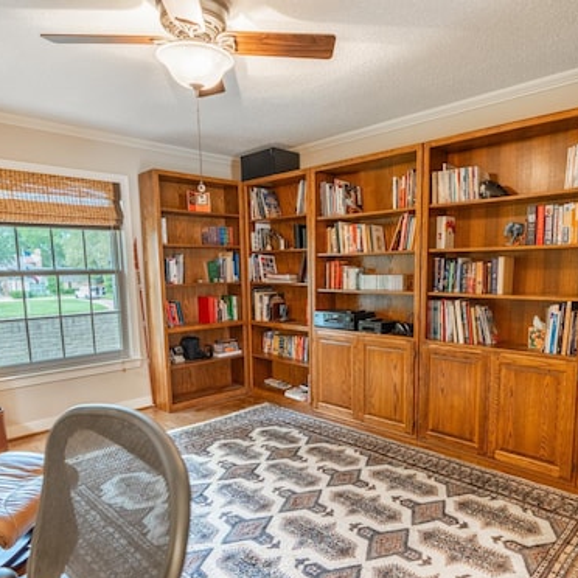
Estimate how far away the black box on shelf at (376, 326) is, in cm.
353.2
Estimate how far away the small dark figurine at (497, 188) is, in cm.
285.7
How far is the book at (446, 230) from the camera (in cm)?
311.9
